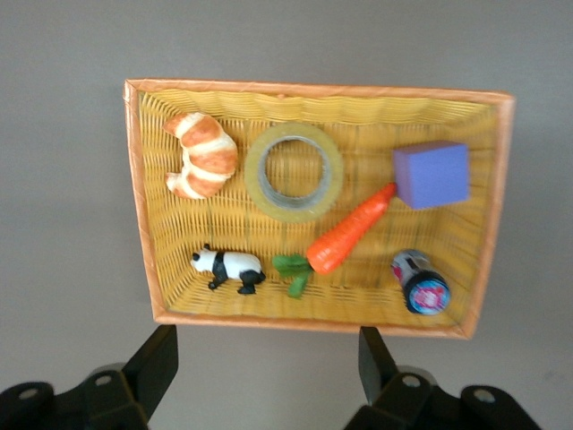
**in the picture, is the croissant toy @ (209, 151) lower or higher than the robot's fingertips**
Higher

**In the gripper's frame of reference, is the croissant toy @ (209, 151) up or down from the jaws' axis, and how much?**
11.6 cm up

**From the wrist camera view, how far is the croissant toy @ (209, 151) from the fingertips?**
About 26.4 cm

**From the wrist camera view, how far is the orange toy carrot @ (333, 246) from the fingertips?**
About 25.9 cm

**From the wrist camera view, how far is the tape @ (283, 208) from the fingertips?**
About 24.1 cm

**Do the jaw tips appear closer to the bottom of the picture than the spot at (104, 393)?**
No

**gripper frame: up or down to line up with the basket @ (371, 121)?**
Up

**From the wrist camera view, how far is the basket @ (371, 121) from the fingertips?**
About 31.3 cm

